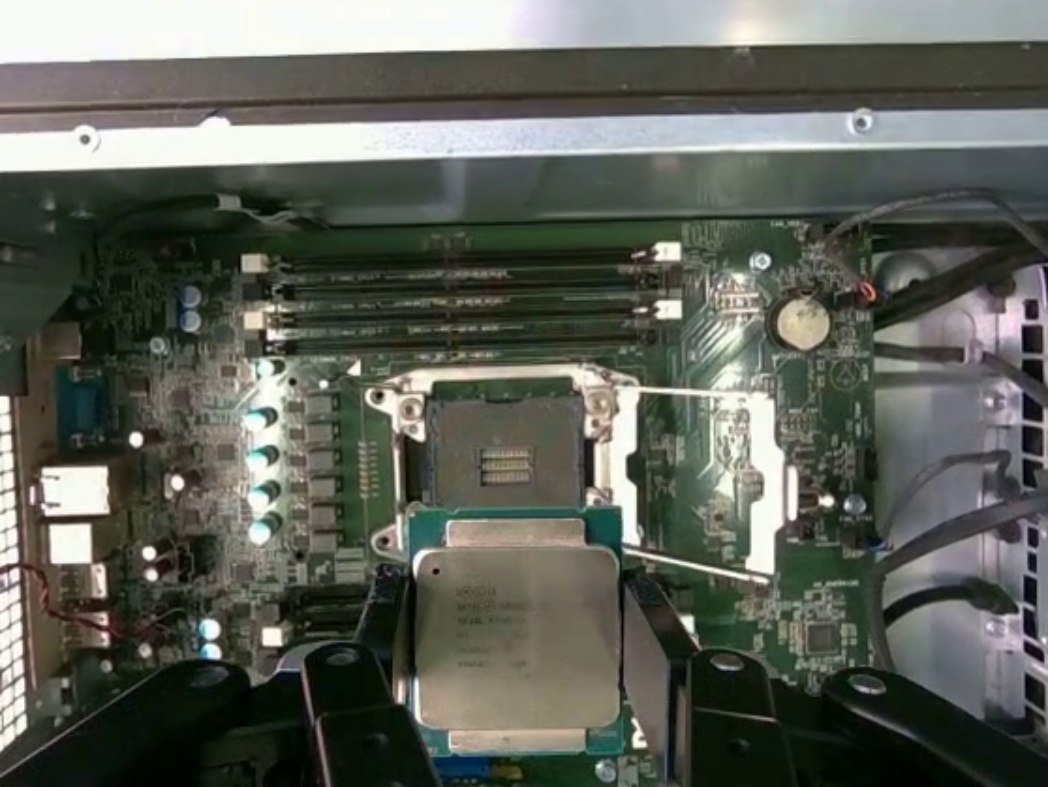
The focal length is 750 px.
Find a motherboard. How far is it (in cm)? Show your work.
Location: (303, 393)
Opposite edges: (68, 455), (874, 455)
Span in pixels = 874 − 68 = 806 px
Real span ≈ 29.8 cm
Distance from the camera = focal length × real span ÷ span in pixels = 750 × 29.8 ÷ 806 = 27.7 cm
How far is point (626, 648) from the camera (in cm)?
14.6
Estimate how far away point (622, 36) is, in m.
0.303
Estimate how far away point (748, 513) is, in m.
0.284
